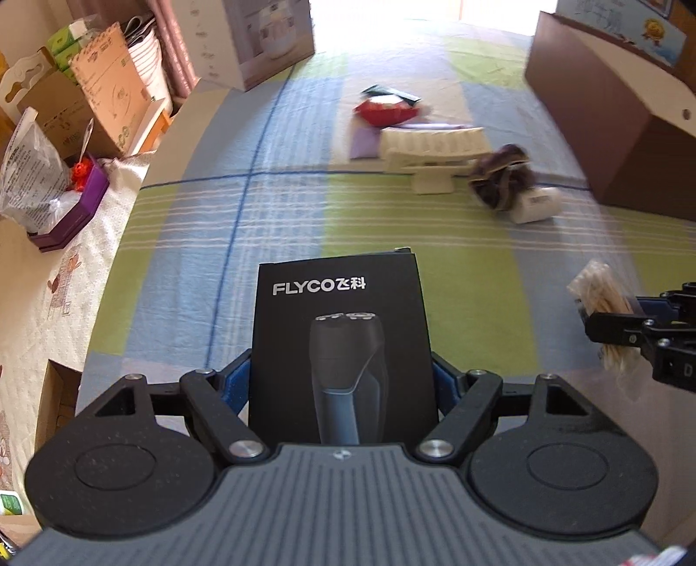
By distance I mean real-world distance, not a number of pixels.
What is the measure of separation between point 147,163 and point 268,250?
72.5 cm

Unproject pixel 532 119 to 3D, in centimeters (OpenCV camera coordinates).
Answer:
(22.6, -18.6, 30.1)

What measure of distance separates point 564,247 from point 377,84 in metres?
0.273

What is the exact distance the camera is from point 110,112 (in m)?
0.735

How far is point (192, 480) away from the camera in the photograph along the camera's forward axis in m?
0.047

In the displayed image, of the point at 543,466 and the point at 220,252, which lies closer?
the point at 543,466

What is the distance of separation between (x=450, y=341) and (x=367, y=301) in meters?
0.088

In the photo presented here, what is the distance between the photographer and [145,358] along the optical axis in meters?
0.200

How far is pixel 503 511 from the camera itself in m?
0.039

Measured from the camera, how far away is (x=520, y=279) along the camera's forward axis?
21.4 centimetres

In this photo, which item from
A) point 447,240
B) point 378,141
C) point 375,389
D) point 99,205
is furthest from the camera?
point 99,205

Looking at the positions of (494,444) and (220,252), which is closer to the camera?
(494,444)

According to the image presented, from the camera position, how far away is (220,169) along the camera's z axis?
0.928 ft

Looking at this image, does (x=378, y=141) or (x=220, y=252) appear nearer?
(x=220, y=252)

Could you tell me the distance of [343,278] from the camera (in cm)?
14.4

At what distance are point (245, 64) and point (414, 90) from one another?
20.3 cm

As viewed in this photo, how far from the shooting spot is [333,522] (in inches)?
1.63

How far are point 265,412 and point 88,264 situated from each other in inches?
28.78

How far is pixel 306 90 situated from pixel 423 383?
1.138 feet

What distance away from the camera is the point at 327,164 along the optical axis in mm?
274

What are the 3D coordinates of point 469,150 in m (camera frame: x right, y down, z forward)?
(0.097, -0.097, 0.221)

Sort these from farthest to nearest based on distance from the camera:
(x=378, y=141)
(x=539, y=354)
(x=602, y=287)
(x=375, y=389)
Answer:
(x=378, y=141) → (x=539, y=354) → (x=602, y=287) → (x=375, y=389)

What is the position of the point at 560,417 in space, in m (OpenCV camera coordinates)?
(0.054, 0.035, 0.062)
